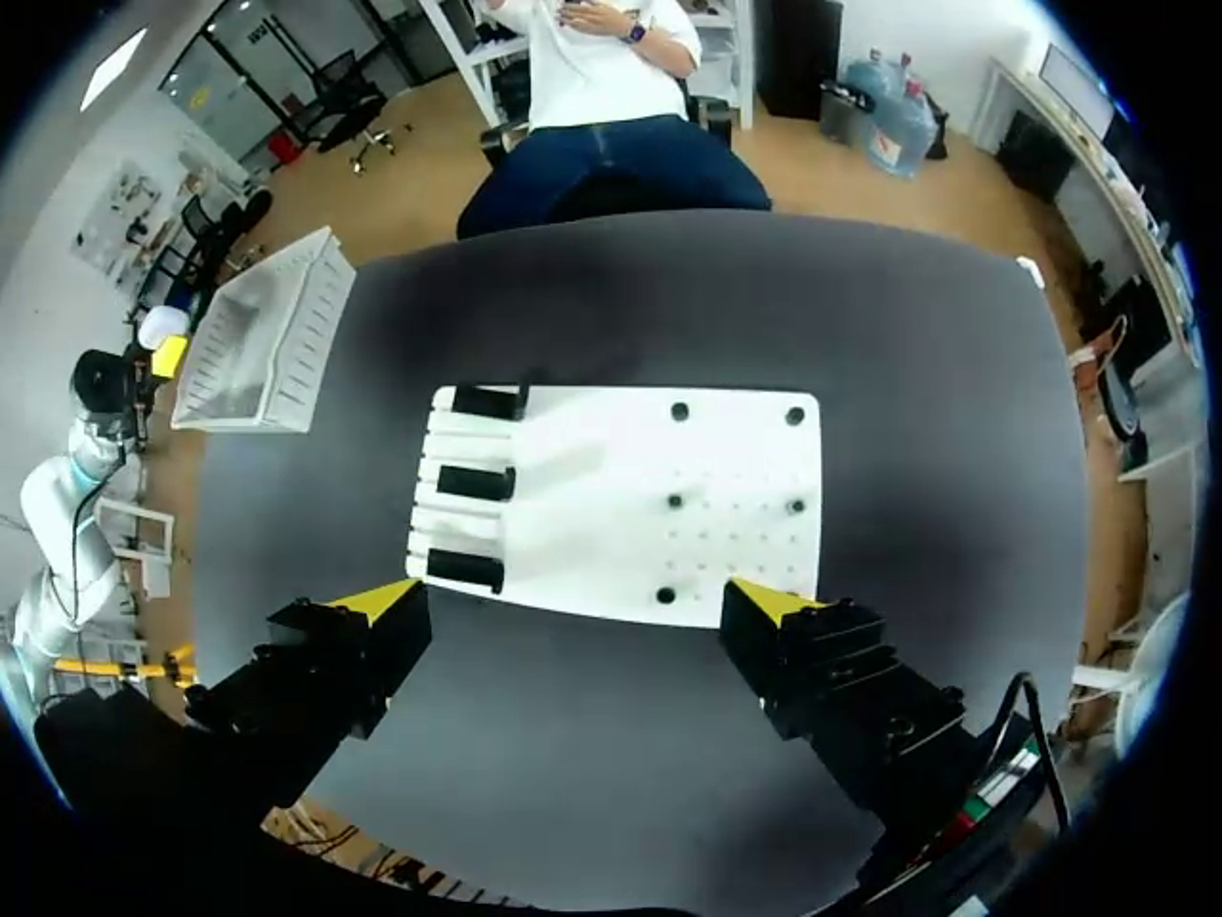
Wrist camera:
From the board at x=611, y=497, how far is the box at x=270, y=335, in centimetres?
56.2 centimetres
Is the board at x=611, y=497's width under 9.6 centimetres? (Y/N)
N
